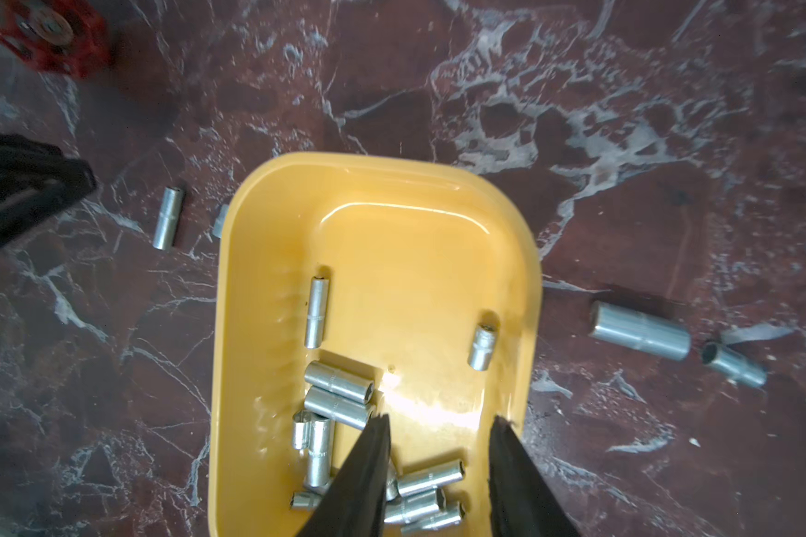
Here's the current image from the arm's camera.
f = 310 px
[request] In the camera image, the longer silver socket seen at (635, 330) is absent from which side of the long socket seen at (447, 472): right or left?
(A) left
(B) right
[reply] (A)
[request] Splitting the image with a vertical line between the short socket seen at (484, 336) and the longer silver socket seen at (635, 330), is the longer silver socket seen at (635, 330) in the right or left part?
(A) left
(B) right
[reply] (B)
